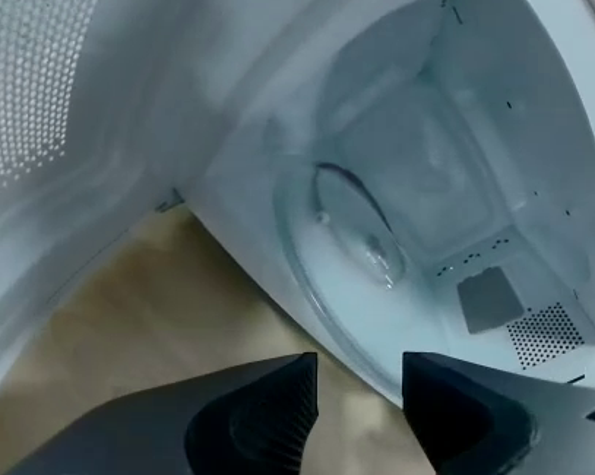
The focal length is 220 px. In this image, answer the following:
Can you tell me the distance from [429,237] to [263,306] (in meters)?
0.291

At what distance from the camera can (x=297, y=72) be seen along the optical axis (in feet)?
0.300

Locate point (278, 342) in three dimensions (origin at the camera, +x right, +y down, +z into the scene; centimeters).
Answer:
(-1.7, 8.0, 16.4)

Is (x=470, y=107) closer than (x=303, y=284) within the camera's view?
No

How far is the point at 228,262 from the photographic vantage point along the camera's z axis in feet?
0.571

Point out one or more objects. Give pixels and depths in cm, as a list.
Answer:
- turntable plate [366,249]: 24.2 cm

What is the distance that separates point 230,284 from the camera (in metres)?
0.166

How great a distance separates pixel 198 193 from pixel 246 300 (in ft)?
0.269

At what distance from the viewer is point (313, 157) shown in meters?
0.253

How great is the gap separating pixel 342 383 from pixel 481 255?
0.287 m

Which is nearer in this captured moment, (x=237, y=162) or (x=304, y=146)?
(x=237, y=162)

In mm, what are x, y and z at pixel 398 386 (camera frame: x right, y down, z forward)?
(82, 134, 157)

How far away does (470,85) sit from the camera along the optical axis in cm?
15.9

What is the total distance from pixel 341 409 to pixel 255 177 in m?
0.204

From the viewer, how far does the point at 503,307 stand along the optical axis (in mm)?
176

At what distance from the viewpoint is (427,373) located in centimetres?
6.3

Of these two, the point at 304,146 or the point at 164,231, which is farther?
the point at 304,146

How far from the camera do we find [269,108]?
10.9 centimetres
